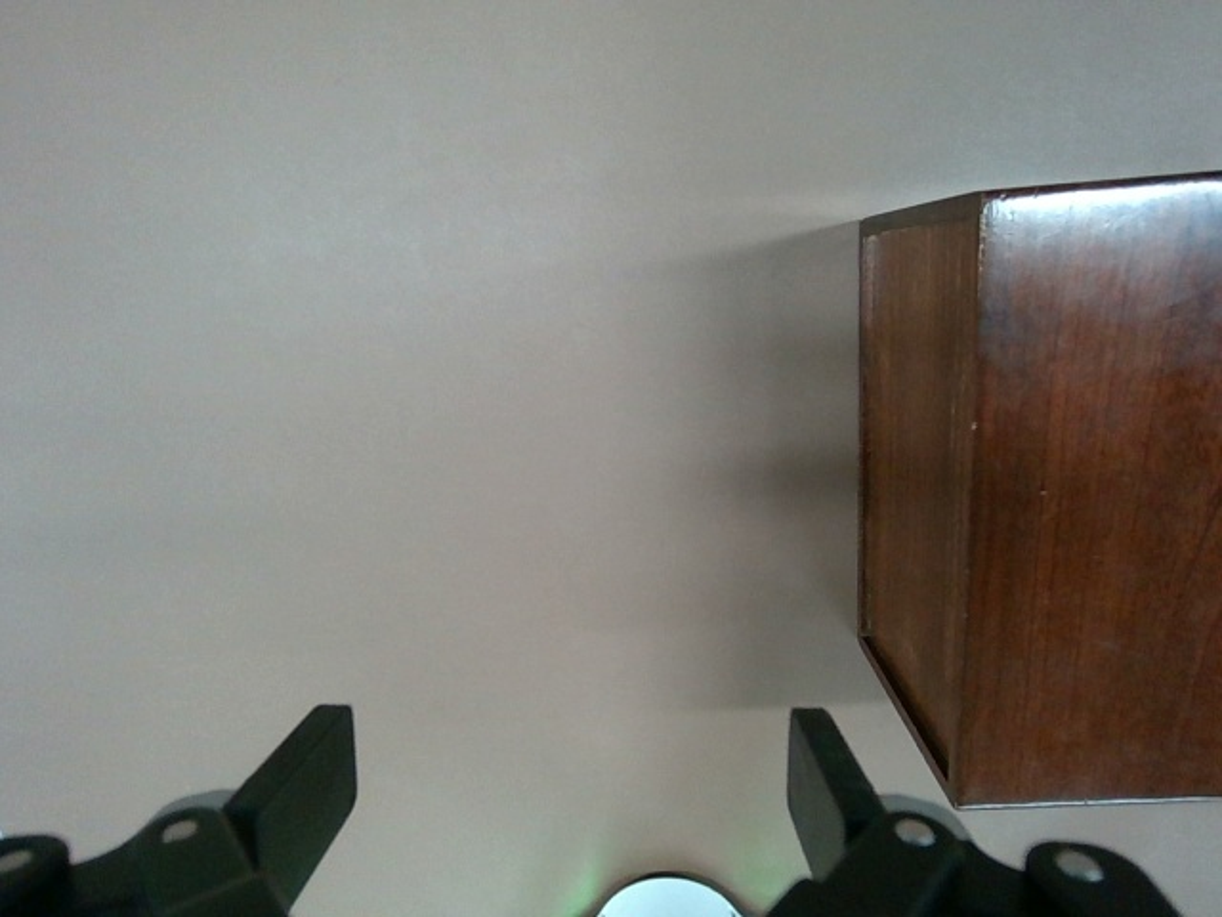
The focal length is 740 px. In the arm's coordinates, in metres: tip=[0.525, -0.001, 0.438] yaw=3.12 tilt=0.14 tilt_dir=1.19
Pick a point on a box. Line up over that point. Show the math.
Box: at (1041, 488)
Going straight down, the gripper lands at: (631, 424)
Gap right in the picture ~ 0.219 m
Gap up in the picture ~ -0.001 m
Picture right, in the arm's axes = (cos(yaw), sin(yaw)) = (cos(3.12), sin(3.12)) = (-1.000, 0.022)
Picture up, in the arm's axes = (-sin(yaw), cos(yaw)) = (-0.022, -1.000)
Move = gap right * picture right + gap up * picture up = 0.219 * (-1.000, 0.022) + (-0.001) * (-0.022, -1.000) = (-0.219, 0.006) m
Target = tip + move = (0.525, -0.001) + (-0.219, 0.006) = (0.306, 0.005) m
Length of the move = sqrt((-0.219)**2 + 0.006**2) = 0.219 m
Already lined up (within 0.02 m)? 0.219 >= 0.02, so no
